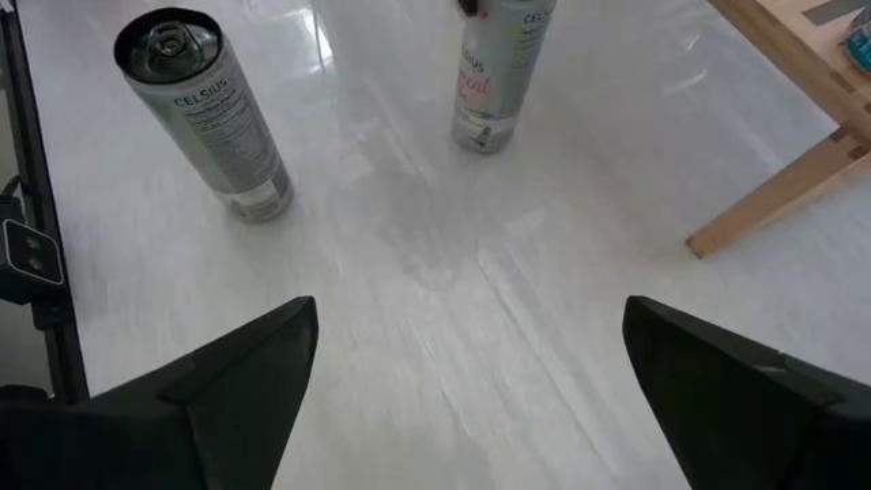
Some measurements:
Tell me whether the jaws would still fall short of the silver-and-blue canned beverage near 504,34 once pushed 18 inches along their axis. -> no
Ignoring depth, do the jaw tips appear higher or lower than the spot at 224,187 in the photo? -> lower
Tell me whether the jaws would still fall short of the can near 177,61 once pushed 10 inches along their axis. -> no
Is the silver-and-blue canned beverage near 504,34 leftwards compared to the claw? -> no
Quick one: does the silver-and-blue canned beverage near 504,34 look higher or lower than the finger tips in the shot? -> higher
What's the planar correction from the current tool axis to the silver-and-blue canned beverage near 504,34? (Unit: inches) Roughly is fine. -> right: 1, up: 3
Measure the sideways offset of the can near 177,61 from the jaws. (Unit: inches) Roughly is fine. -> left: 6
